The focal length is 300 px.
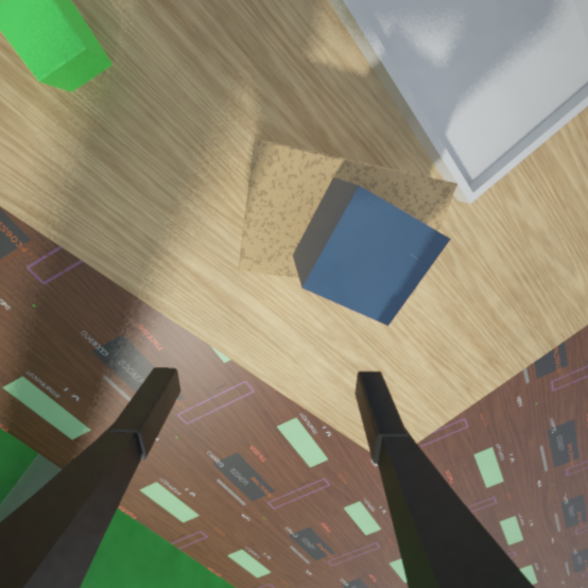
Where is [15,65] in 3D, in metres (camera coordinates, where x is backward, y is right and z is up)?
(-0.156, -0.146, 0.120)

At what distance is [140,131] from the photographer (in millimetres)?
173

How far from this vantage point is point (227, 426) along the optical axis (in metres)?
0.28

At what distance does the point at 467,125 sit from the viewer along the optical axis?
0.606 feet

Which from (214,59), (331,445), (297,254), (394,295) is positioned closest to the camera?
(394,295)

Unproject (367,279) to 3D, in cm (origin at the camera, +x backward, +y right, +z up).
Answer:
(-11.2, 2.8, 0.5)

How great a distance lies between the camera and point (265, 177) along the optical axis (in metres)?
0.13

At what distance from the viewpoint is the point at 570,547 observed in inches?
17.79

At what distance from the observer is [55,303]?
0.21 m

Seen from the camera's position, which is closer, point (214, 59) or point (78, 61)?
point (78, 61)

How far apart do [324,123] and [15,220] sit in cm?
20.4

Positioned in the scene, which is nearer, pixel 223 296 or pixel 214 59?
pixel 214 59

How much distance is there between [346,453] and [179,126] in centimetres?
32.5

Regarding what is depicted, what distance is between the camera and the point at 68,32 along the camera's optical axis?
131mm

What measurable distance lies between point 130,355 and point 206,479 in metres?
0.17

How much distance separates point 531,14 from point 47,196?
11.78 inches

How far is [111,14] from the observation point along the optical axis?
0.15 meters
